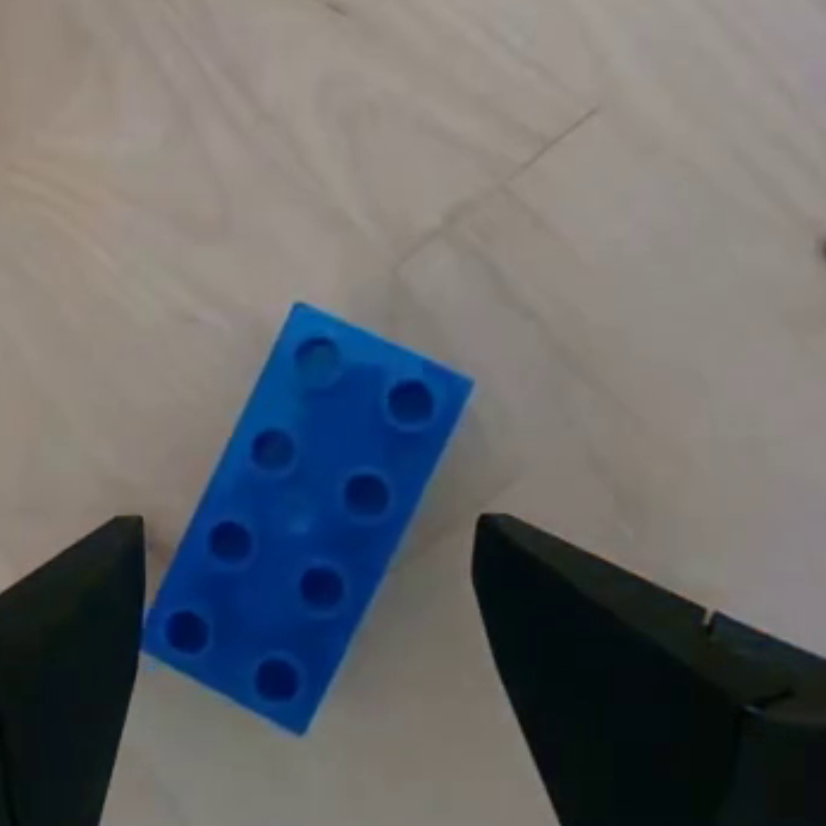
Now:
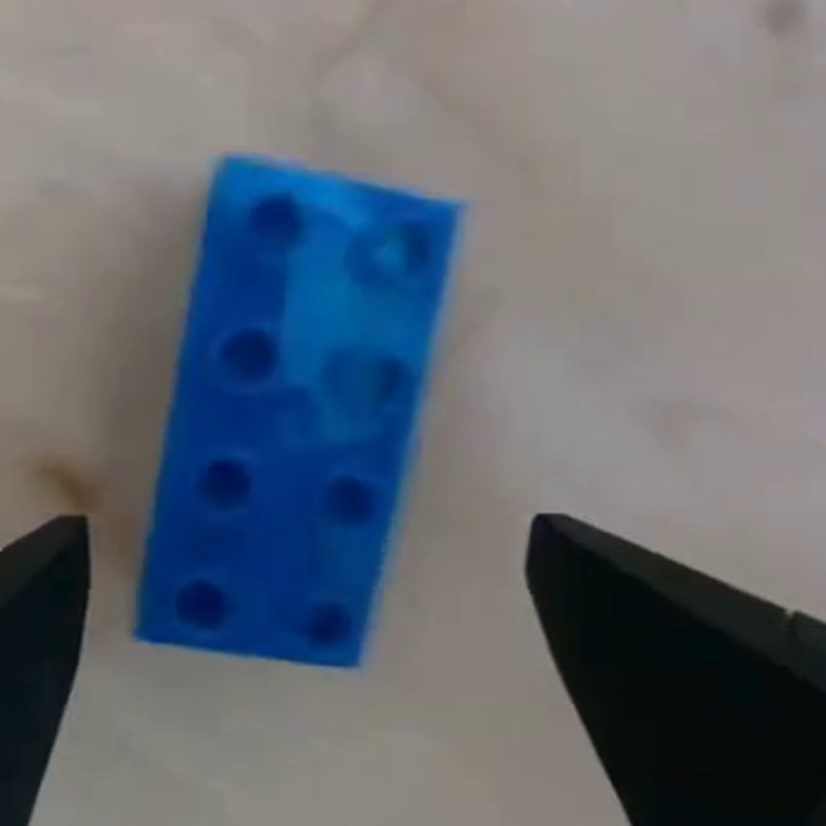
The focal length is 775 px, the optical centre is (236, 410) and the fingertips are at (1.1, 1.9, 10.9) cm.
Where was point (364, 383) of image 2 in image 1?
[354, 494]
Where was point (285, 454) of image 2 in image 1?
[280, 534]
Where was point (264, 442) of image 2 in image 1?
[266, 520]
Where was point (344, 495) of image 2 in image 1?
[318, 579]
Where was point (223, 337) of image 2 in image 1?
[256, 433]
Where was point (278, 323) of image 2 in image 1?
[297, 432]
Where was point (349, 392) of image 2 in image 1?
[341, 498]
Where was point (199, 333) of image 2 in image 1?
[242, 428]
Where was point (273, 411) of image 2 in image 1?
[278, 498]
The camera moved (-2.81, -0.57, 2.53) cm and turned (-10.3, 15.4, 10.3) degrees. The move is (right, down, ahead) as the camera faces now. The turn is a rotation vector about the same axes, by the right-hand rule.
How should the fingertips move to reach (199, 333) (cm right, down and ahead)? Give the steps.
Same point in image 1: (242, 428)
Lens distortion: small
Without the rotation = (242, 428) rotated by (10.3, -15.4, -10.3) degrees = (19, 304)
Disparity in x = 19 - 199 = -180 px
Pixels from centre = 19 - 236 = -217 px
Depth = (focal length * move right - pixels from centre * move ahead) / disparity = (775 * (-2.81) - (-217) * 2.53) / (-180) = (-2177.75 - (-549.01)) / (-180) = -1628.74 / (-180) = 9.0 cm
Right of the camera = (x - centre x) * depth / focal length = (199 - 236) * 9.0 / 775 = -0.4 cm
Down from the camera = (y - centre y) * depth / focal length = (333 - 410) * 9.0 / 775 = -0.9 cm
From the fingertips = (right, down, depth) - fingertips = (-0.4, -0.9, 9.0) - (1.1, 1.9, 10.9) = (-1.5, -2.8, -1.9) cm
If I closed now, would that point be between the fingertips? no
